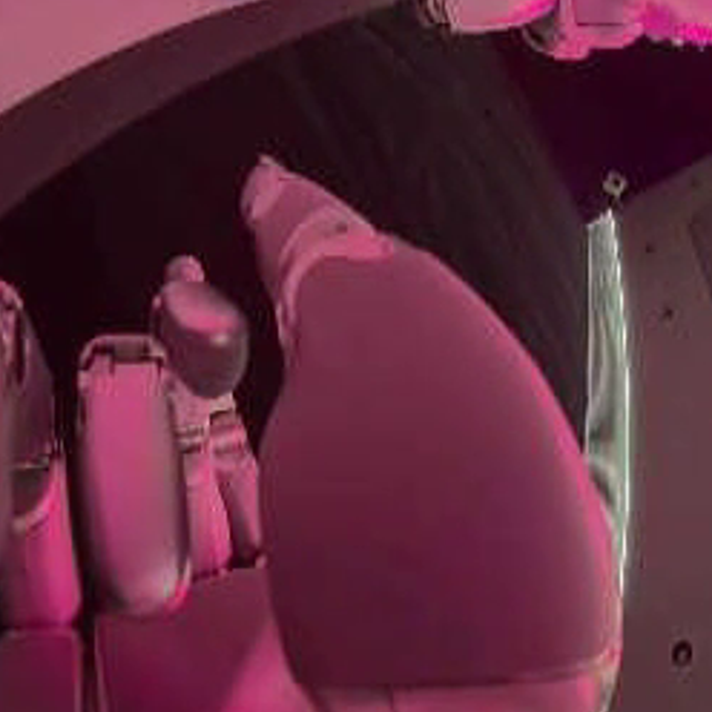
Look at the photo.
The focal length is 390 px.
(1) Find the depth of the surface at (116, 93). Use inches.
Solution: 8.7 inches
(2) What's the length of the vector from the surface at (24, 222) to the surface at (10, 24)? Use inches.
Solution: 5.9 inches
(3) Find which of the surface at (44, 67) and the surface at (208, 7) lies farther from the camera.
Solution: The surface at (208, 7)
(4) how far is the surface at (27, 170) from the surface at (208, 7) in real life
Use inches.
Solution: 6.2 inches
